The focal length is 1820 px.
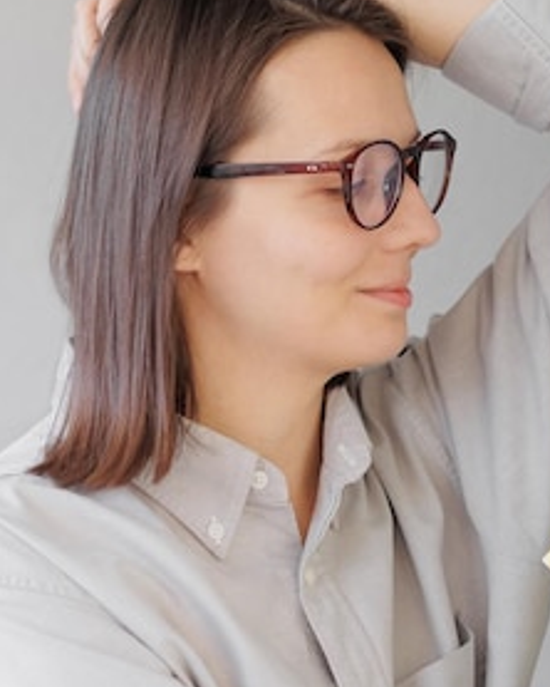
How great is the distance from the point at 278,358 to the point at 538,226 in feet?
0.83

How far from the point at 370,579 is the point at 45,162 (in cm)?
91

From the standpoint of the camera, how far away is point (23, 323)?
213 centimetres

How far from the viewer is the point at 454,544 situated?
1.48 meters

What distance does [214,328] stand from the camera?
1.41 meters

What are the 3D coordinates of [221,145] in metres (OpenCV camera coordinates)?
(-0.04, -0.15, 1.35)

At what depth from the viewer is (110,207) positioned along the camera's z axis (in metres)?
1.39

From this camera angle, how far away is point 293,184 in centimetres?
133

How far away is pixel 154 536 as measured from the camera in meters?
1.31

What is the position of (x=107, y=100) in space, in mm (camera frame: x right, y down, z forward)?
(-127, -185, 1400)

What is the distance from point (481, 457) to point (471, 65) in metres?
0.31

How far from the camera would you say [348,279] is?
133 cm

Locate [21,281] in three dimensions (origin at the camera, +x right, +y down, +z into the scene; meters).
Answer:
(-0.29, -0.07, 2.13)

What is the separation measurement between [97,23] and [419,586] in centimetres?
51

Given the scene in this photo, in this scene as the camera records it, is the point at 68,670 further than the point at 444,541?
No

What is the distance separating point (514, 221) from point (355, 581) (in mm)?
831

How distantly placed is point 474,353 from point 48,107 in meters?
0.82

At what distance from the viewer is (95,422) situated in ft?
4.45

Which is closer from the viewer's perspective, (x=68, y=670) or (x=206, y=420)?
(x=68, y=670)

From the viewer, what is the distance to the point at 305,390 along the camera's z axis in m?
1.40
